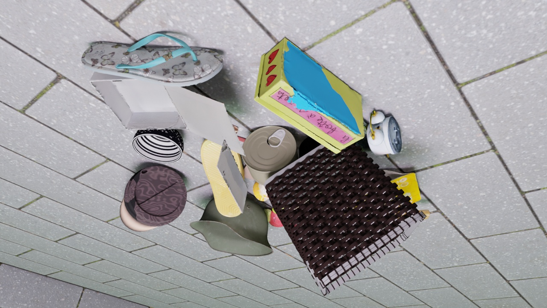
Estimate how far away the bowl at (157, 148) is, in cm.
96.0
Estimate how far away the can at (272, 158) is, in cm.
92.5
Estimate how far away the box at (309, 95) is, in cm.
75.1
